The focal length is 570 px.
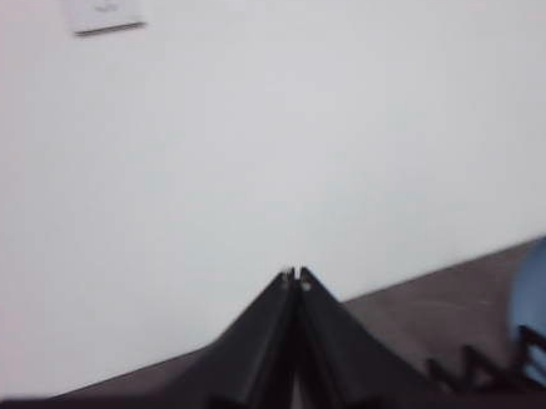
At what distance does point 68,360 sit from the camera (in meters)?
0.801

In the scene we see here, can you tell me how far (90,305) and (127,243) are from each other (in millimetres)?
98

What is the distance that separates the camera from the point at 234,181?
807 millimetres

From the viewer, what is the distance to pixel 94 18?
2.286ft

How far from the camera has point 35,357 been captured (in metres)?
0.787

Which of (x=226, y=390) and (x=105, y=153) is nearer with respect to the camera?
(x=226, y=390)

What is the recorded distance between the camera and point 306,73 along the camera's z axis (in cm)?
79.4

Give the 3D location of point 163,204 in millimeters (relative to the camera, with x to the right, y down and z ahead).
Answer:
(-149, 0, 784)

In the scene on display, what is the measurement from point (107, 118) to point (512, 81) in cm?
63.0

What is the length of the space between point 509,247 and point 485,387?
1.443 ft

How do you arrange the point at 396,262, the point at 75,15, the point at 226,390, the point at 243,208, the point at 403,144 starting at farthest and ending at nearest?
the point at 396,262 > the point at 403,144 > the point at 243,208 > the point at 75,15 > the point at 226,390

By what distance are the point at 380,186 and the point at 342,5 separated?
0.280 m

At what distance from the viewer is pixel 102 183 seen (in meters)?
0.753

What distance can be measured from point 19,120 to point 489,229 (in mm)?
746

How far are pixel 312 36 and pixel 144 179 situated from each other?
0.303 meters

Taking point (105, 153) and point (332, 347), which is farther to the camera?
point (105, 153)

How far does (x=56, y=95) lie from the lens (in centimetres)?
70.9

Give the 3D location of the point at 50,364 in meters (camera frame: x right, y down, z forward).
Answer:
(-0.298, 0.215, 0.795)

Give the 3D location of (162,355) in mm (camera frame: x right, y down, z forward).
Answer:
(-159, 217, 841)

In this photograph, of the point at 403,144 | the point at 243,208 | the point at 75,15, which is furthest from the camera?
the point at 403,144

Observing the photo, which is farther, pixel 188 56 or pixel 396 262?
pixel 396 262

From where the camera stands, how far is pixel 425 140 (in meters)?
0.884

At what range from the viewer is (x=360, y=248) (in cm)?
90.1
